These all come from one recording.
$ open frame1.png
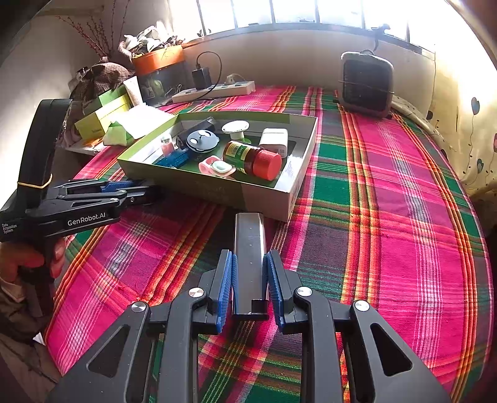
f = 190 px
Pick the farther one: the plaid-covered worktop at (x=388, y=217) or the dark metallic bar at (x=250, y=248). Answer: The plaid-covered worktop.
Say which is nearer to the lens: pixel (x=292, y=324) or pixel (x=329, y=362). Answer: Pixel (x=329, y=362).
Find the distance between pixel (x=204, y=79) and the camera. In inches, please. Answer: 18.2 in.
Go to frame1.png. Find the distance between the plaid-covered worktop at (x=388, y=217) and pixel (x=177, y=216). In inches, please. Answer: 8.1 in.
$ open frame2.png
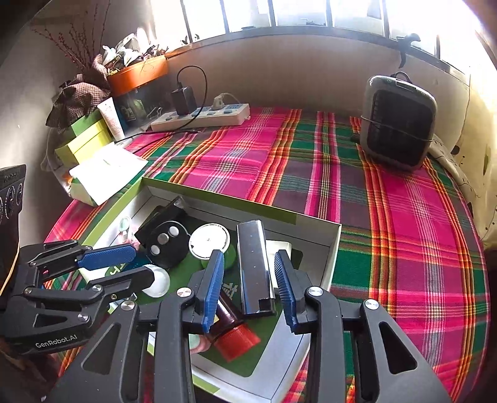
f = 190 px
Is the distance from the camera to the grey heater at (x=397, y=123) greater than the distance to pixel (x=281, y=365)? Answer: Yes.
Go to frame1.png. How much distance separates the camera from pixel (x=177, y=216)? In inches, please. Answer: 7.2 in.
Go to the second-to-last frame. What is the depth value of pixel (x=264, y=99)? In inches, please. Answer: 15.8 in.
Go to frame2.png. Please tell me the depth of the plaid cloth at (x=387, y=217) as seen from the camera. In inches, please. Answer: 6.9 in.
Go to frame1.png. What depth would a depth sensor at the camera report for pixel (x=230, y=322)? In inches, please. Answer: 4.4 in.
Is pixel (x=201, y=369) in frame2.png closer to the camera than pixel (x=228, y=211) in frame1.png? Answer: Yes.
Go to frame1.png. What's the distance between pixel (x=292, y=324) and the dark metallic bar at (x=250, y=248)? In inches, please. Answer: 2.5 in.
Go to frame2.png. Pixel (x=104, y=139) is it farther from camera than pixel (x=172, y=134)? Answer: Yes.
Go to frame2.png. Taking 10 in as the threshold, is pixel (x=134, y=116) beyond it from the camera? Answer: Yes.
